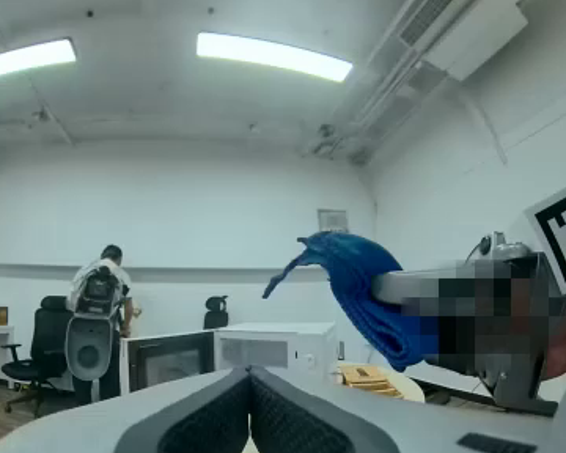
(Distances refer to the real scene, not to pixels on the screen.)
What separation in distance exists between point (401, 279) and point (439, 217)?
8.908ft

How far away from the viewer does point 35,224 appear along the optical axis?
1830 millimetres

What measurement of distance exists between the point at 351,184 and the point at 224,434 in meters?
3.569

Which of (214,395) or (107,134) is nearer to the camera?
(214,395)

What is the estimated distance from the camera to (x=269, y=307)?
2.601m

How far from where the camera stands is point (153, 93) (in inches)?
85.01

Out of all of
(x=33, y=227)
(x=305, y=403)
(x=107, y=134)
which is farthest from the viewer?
(x=107, y=134)

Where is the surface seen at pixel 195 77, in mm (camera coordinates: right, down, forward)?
(-821, -1526, 2116)

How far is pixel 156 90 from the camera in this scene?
2.136 metres

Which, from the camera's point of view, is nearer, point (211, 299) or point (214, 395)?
point (214, 395)

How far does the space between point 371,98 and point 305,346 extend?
8.950 feet

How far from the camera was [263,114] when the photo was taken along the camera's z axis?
106.05 inches

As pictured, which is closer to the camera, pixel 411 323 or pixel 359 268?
pixel 411 323

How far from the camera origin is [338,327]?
2.806 meters

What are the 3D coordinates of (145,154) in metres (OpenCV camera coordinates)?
(-1.619, -0.905, 2.527)

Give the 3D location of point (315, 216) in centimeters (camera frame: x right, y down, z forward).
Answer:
(41.1, -13.1, 306.1)

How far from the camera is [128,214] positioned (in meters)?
2.262

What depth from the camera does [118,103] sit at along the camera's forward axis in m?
2.123

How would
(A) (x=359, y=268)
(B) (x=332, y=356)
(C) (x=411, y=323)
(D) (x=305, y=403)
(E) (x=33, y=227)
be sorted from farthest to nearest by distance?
(E) (x=33, y=227) → (B) (x=332, y=356) → (A) (x=359, y=268) → (C) (x=411, y=323) → (D) (x=305, y=403)

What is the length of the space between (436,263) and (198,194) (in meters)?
2.710

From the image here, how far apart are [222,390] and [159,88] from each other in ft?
9.327

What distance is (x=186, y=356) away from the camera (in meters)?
0.702

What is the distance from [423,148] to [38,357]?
4747 mm
